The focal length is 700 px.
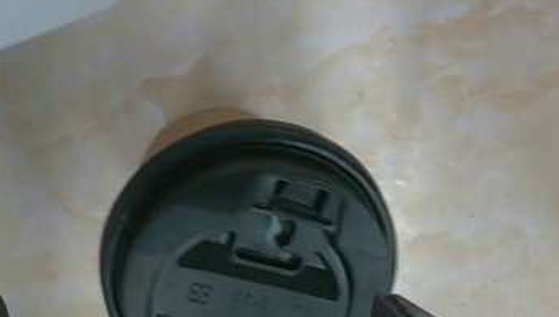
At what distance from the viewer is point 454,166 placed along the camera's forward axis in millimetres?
315

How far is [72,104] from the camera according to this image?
272mm

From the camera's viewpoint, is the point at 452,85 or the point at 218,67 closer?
the point at 218,67

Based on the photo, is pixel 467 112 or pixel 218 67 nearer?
pixel 218 67

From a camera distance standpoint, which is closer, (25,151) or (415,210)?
(25,151)

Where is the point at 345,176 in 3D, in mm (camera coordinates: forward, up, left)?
(199, -5, -17)

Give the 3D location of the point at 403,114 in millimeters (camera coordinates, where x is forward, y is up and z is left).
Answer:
(303, 17, -50)

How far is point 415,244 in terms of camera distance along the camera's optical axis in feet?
1.058

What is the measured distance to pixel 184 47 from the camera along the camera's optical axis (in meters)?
0.275

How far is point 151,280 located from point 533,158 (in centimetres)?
19.7

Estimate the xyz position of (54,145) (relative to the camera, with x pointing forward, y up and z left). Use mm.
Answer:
(275, 5, 91)

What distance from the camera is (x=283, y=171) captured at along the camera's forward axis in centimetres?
19.0

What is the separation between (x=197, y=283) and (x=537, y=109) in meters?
0.185

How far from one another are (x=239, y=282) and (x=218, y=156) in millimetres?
37

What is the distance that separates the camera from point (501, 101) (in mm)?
310

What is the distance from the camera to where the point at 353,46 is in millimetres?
290

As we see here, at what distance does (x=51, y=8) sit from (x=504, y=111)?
0.210 m

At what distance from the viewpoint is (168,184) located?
0.187 metres

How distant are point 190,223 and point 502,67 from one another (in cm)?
17.2

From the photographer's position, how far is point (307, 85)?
11.43 inches

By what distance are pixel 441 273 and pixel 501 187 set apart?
0.046 m
